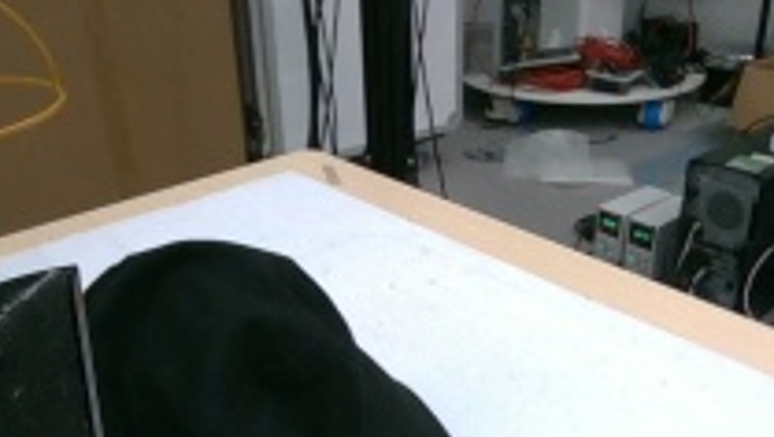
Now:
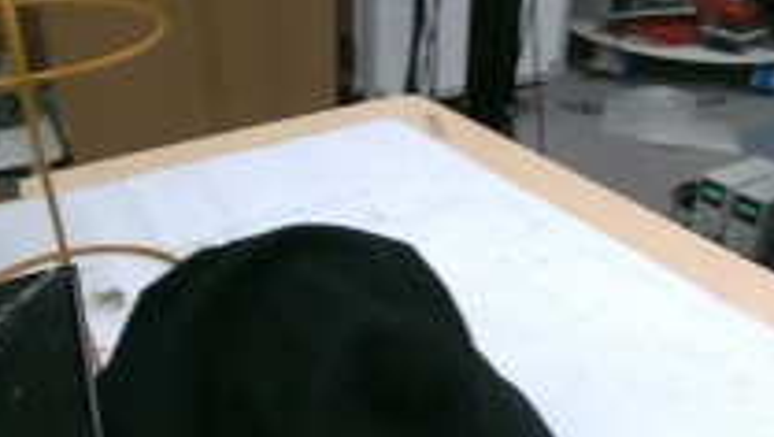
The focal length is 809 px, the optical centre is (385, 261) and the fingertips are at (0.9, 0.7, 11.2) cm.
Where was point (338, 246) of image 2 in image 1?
[223, 257]
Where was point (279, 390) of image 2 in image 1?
[177, 372]
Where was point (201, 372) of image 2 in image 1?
[111, 363]
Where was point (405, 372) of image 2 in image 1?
[283, 352]
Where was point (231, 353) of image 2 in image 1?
[135, 346]
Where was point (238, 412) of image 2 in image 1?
[145, 393]
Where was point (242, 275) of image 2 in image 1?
[140, 283]
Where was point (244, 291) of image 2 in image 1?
[143, 296]
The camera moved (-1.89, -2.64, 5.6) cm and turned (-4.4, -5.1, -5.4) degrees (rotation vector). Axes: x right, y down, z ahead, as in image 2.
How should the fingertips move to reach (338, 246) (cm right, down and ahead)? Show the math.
In image 1: (223, 257)
Lens distortion: small
With the camera's turn undone = (223, 257) rotated by (4.4, 5.1, 5.4) degrees = (300, 184)
Shift in y = 184 − 246 = -62 px
Pixels from centre = 184 − 261 = -77 px
Depth = (focal length × move down − pixels from centre × move ahead) ÷ shift = (809 × (-2.64) − (-77) × 5.6) ÷ (-62) = (-2135.76 − (-431.2)) ÷ (-62) = -1704.56 ÷ (-62) = 27.5 cm
Right of the camera = (x − centre x) × depth ÷ focal length = (338 − 385) × 27.5 ÷ 809 = -1.6 cm
Down from the camera = (y − centre y) × depth ÷ focal length = (246 − 261) × 27.5 ÷ 809 = -0.5 cm
Offset = (right, down, depth) − fingertips = (-1.6, -0.5, 27.5) − (0.9, 0.7, 11.2) = (-2.5, -1.2, 16.3) cm
Between the fingers? no
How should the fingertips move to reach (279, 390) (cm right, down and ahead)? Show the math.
In image 1: (177, 372)
Lens distortion: small
With the camera's turn undone = (177, 372) rotated by (4.4, 5.1, 5.4) degrees = (247, 292)
Shift in y = 292 − 390 = -98 px
Pixels from centre = 292 − 261 = 31 px
Depth = (focal length × move down − pixels from centre × move ahead) ÷ shift = (809 × (-2.64) − 31 × 5.6) ÷ (-98) = (-2135.76 − 173.6) ÷ (-98) = -2309.36 ÷ (-98) = 23.6 cm
Right of the camera = (x − centre x) × depth ÷ focal length = (279 − 385) × 23.6 ÷ 809 = -3.1 cm
Down from the camera = (y − centre y) × depth ÷ focal length = (390 − 261) × 23.6 ÷ 809 = 3.8 cm
Offset = (right, down, depth) − fingertips = (-3.1, 3.8, 23.6) − (0.9, 0.7, 11.2) = (-4.0, 3.1, 12.4) cm
Between the fingers? no
